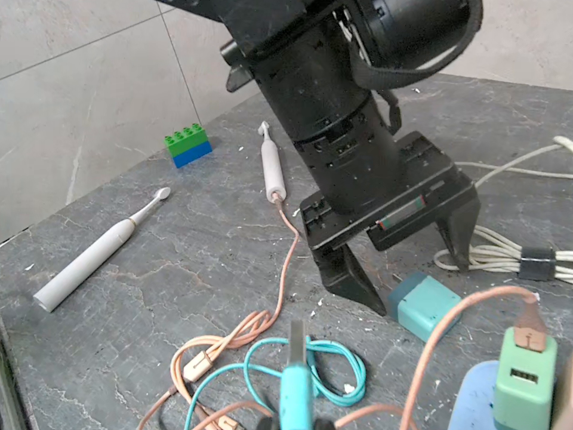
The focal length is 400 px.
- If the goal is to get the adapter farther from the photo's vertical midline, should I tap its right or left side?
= left
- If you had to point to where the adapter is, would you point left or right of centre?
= right
